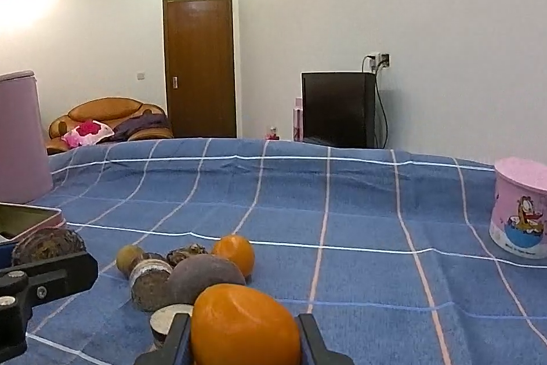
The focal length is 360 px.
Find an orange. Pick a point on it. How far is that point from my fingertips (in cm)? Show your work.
Where the fingertips would meet: pixel (243, 329), depth: about 12.9 cm
Orange: pixel (244, 336), depth: about 9.7 cm
Ahead = object depth - fingertip depth = 9.7 - 12.9 = -3.2 cm
Right of the fingertips: about 0.0 cm
Down from the fingertips: about -0.7 cm
Total distance = sqrt(ahead^2 + right^2 + down^2) = sqrt((-3.2)^2 + 0.0^2 + (-0.7)^2) = 3.3 cm
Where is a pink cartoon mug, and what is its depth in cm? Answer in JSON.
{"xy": [534, 197], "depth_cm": 26.1}
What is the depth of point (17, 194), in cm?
49.7
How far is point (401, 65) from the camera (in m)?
1.41
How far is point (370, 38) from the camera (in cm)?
158.0
